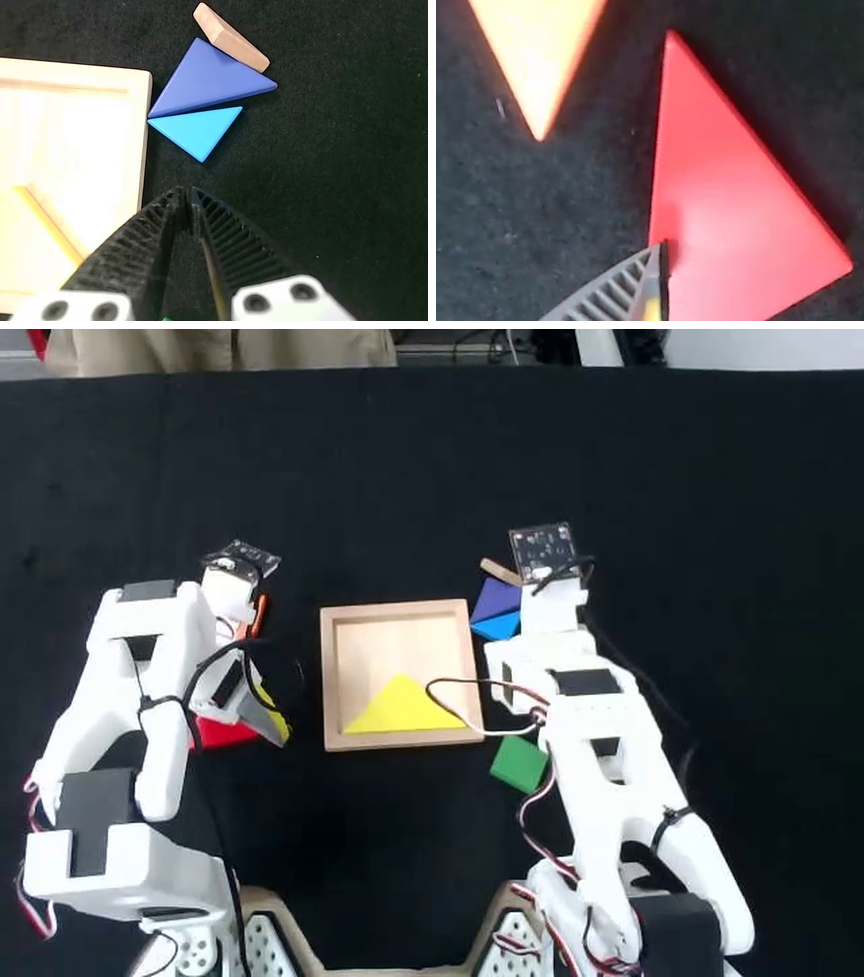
<question>Estimate the true distance between the surface at (462, 296) and the red triangle at (728, 224). (in centimeters) Number only.</question>
<answer>7.9</answer>
<question>how far between the surface at (825, 135) and the surface at (455, 52)
(in centimeters) Number only.</question>
<answer>8.4</answer>
<question>Which lies at the greater depth: the surface at (565, 212) or the surface at (791, 23)?</question>
<answer>surface at (565, 212)</answer>
<question>What's the length of the vector from the surface at (565, 212) to the surface at (791, 23)? (in centimeters) Number only.</question>
<answer>7.0</answer>
<question>Compute the depth of the red triangle at (728, 224) in camera coordinates. (in centimeters) Number only.</question>
<answer>11.8</answer>
